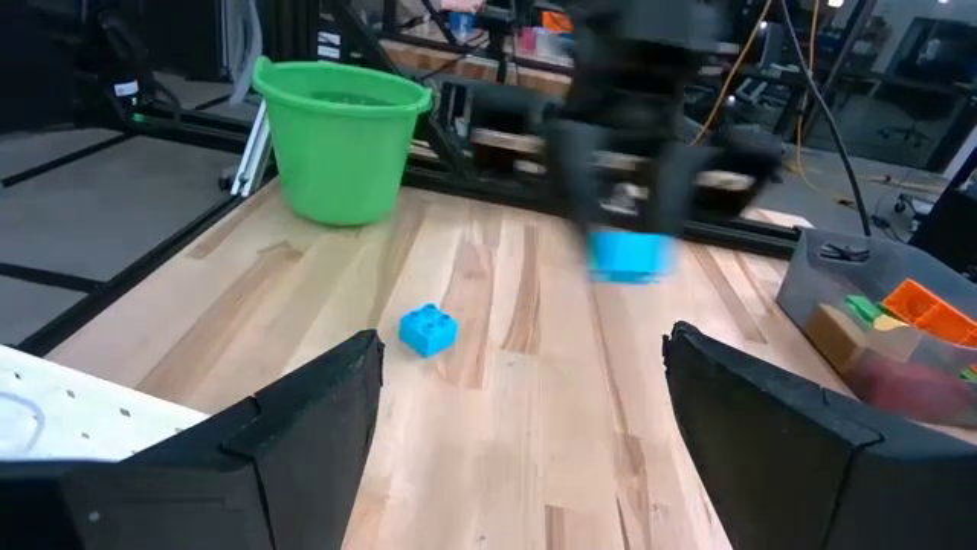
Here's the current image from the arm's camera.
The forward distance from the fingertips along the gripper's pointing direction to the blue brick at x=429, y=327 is 232 mm.
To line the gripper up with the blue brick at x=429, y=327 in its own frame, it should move 52 mm left and 111 mm down.
